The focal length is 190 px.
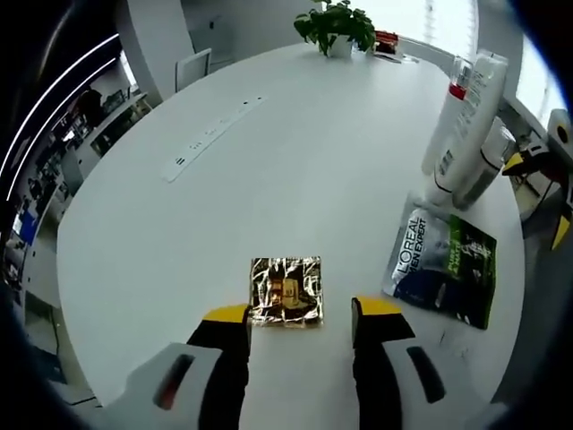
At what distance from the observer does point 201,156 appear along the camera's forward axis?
0.903 feet

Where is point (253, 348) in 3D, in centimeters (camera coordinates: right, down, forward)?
(-3.1, 11.3, 12.8)

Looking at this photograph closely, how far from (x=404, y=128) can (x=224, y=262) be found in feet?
1.123

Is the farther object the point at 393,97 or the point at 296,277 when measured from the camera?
the point at 393,97

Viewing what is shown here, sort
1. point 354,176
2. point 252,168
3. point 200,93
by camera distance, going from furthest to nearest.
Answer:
point 200,93 > point 252,168 > point 354,176

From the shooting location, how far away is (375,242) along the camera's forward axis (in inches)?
6.59

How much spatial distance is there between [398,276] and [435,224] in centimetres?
7.7

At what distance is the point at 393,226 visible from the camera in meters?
0.174

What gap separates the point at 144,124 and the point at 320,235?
728mm

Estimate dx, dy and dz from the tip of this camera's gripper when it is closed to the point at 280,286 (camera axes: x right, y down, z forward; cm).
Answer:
(-0.6, 1.2, 3.2)

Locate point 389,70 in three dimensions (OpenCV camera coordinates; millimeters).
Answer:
(388, -564, 504)

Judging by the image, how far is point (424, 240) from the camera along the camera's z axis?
0.509 ft

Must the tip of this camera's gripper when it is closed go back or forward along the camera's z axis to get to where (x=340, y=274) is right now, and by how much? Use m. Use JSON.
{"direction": "forward", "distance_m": 0.032}

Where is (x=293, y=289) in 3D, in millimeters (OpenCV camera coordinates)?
(2, 65, 153)

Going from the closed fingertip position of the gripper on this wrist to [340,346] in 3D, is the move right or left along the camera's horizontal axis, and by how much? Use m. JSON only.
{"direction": "right", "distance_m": 0.043}

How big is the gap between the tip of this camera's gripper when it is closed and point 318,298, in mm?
40

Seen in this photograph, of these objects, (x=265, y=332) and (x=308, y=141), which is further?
(x=308, y=141)

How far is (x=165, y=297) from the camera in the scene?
156 mm

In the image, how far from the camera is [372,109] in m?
0.304

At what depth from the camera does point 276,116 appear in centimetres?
31.2

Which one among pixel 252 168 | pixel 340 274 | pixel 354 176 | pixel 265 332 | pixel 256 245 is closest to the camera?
pixel 265 332

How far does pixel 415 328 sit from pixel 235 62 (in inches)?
129.82

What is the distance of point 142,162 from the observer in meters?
0.312

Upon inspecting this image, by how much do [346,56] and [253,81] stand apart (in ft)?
1.666

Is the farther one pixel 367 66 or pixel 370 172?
pixel 367 66

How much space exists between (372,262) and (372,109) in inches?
11.78

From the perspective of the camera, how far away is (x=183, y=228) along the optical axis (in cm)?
20.2
